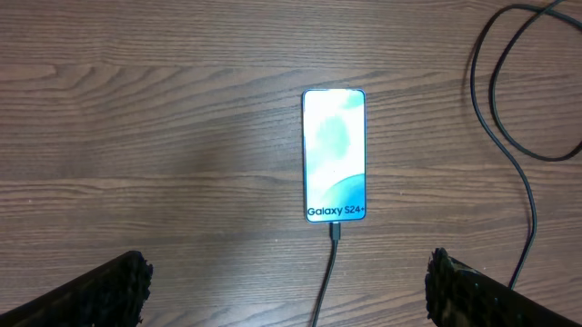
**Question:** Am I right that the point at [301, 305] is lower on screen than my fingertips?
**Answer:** yep

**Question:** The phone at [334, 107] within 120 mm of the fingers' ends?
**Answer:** nope

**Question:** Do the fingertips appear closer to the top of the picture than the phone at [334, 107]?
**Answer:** nope

